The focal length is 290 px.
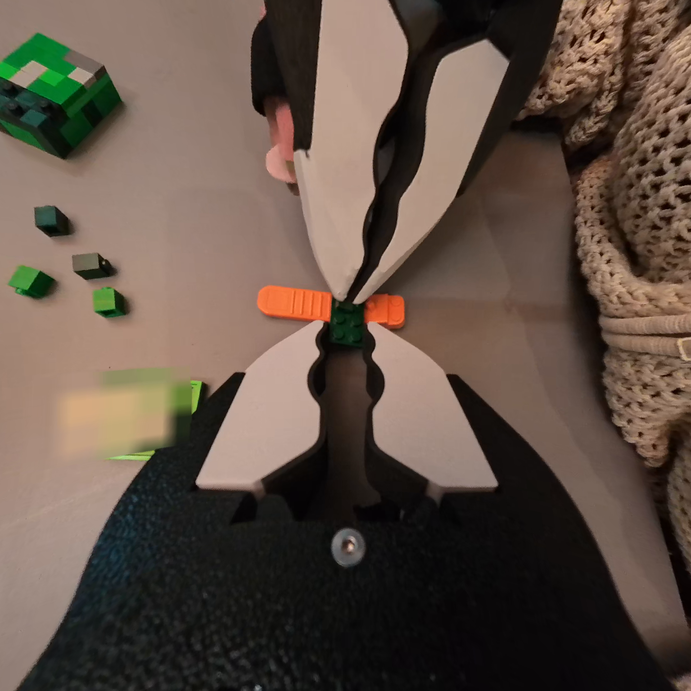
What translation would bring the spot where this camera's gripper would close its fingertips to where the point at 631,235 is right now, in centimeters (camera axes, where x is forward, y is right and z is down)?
(0.2, 14.3, -4.6)

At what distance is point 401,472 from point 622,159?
0.628ft

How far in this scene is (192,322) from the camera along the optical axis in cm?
13.6

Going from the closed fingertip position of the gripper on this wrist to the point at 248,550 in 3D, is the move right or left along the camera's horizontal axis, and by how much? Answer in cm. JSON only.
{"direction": "left", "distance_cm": 1.6}

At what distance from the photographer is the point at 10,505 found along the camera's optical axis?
0.106 meters

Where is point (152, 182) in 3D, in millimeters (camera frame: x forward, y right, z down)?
(150, -100, -84)

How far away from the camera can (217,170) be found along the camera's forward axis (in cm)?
15.9

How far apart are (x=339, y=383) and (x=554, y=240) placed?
17.7 centimetres

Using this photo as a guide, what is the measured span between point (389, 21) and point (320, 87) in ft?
0.081

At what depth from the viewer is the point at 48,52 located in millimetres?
138

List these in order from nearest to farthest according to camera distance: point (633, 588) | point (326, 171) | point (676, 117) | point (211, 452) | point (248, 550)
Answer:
1. point (248, 550)
2. point (211, 452)
3. point (326, 171)
4. point (676, 117)
5. point (633, 588)

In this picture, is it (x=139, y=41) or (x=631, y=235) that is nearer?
(x=631, y=235)

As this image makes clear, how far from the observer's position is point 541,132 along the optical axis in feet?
0.725

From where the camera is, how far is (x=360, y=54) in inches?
3.14

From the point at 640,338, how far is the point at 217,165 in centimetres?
22.4

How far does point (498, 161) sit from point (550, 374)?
151 millimetres

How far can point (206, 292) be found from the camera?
0.462 feet

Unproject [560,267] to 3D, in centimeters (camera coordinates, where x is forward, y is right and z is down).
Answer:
(19.0, 14.1, -5.1)

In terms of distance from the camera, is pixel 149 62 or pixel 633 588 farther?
pixel 149 62

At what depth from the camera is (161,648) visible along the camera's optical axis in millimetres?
39

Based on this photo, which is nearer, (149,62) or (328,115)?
(328,115)

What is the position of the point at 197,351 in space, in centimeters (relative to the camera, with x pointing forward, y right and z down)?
(13.3, -6.8, 0.3)

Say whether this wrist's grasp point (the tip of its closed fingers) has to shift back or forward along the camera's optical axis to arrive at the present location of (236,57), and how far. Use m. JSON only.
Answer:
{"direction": "forward", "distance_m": 0.037}

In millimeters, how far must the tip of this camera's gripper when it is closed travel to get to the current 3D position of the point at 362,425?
48

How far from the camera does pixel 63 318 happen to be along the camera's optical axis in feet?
0.411

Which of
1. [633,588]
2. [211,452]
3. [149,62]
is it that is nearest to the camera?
[211,452]

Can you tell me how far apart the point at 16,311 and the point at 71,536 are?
0.309ft
